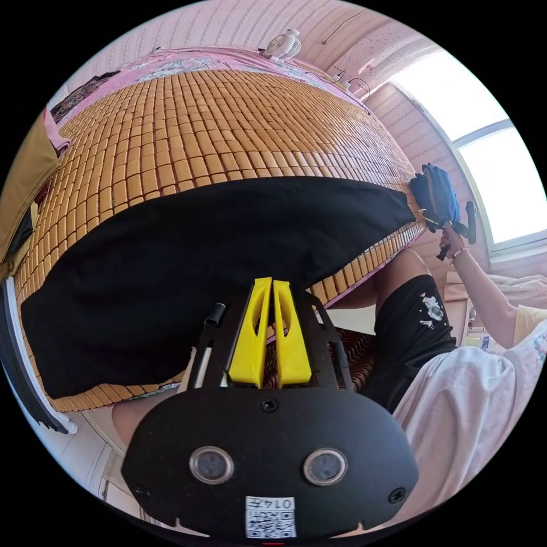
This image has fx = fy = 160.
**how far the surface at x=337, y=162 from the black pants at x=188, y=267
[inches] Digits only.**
15.4

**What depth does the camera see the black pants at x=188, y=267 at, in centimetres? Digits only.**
16.9

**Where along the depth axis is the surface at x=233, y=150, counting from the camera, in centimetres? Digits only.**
21.2

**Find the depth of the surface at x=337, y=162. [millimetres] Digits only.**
308

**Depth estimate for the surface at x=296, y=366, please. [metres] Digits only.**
0.065

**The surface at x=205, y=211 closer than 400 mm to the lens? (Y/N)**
Y

